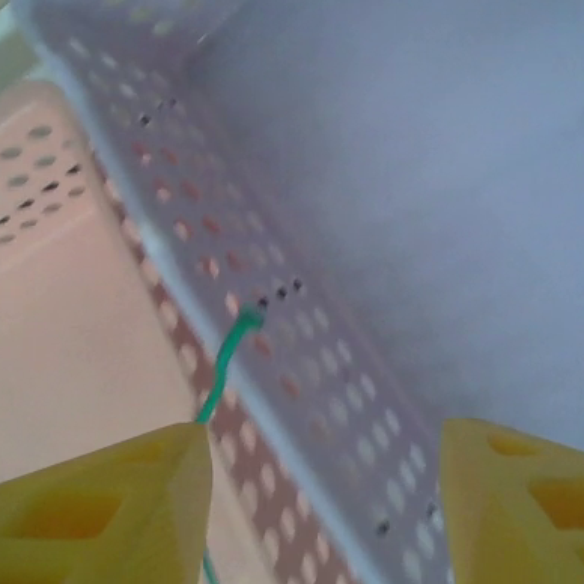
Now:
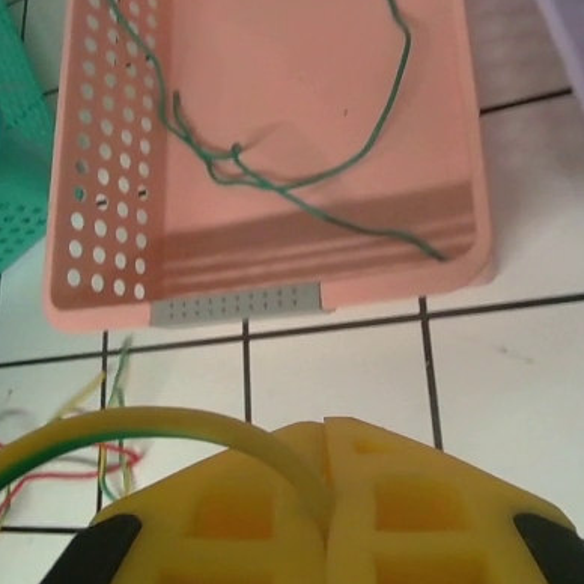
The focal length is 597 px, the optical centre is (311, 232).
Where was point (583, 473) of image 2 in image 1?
out of view
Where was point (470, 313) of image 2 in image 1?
out of view
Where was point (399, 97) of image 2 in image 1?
hidden
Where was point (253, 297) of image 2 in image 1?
out of view
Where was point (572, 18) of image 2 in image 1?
[435, 398]
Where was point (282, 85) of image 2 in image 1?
hidden
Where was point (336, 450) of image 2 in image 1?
on the gripper
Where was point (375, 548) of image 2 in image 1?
on the gripper
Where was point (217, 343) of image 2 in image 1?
out of view
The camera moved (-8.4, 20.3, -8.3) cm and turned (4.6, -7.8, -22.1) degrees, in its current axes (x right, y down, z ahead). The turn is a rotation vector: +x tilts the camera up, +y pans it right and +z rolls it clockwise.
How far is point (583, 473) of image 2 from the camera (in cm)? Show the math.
Match in image 1: out of view, so can't triangulate
Estimated depth ≈ 24.7 cm
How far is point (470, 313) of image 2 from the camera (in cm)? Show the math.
Match in image 1: out of view, so can't triangulate
Estimated depth ≈ 28.1 cm
